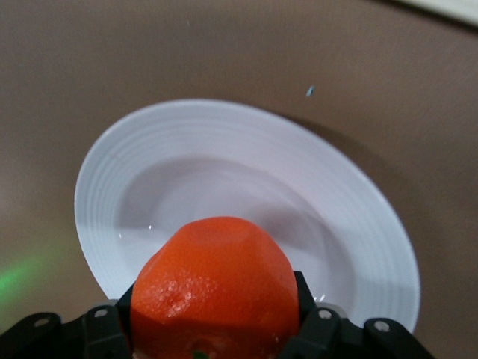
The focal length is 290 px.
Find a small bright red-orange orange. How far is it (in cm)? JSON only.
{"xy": [216, 288], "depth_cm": 11.0}
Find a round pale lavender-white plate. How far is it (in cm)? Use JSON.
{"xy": [223, 142], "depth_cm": 15.1}
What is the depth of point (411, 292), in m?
0.144
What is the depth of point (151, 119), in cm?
15.2
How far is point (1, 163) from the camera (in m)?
0.262
